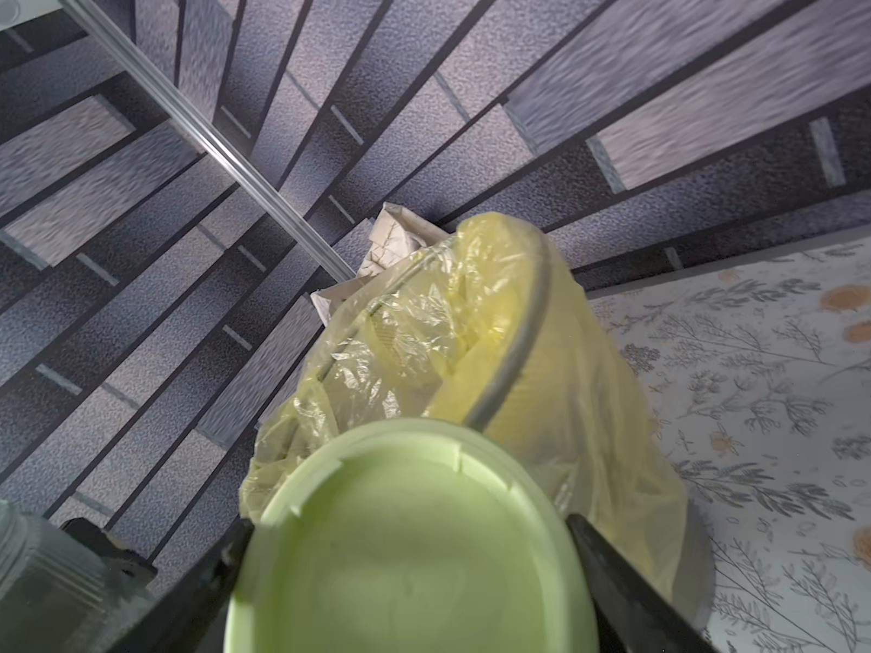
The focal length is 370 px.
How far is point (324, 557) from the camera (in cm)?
8.7
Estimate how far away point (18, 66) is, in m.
0.642
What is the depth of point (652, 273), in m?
0.538
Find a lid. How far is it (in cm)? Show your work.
Location: (412, 547)
Opposite edges: (253, 535), (569, 535)
Apparent size = 569 − 253 = 316 px
Physical size ≈ 7.2 cm
Depth = focal length × physical size / apparent size = 370 × 7.2 / 316 = 8.4 cm
